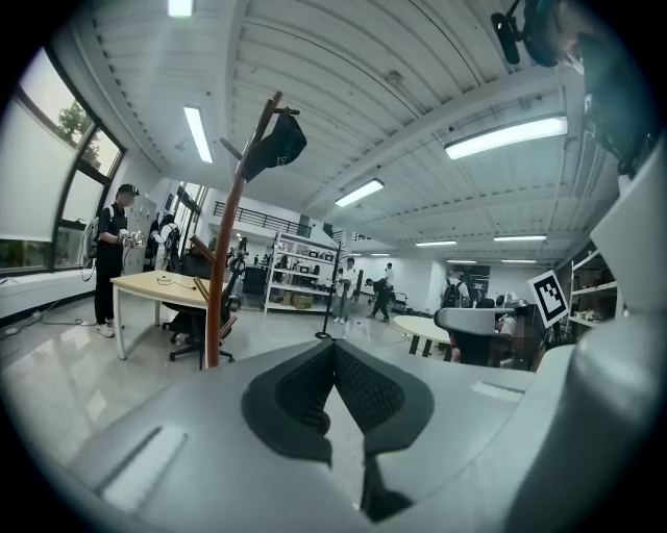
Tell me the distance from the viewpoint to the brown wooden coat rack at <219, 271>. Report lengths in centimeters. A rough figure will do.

34 cm

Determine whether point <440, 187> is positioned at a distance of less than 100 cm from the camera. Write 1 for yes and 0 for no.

0

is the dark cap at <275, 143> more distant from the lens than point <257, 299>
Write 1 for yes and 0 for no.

0

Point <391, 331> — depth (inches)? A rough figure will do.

131 in

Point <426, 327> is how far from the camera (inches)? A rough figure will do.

61 in

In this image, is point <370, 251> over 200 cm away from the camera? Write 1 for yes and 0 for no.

1

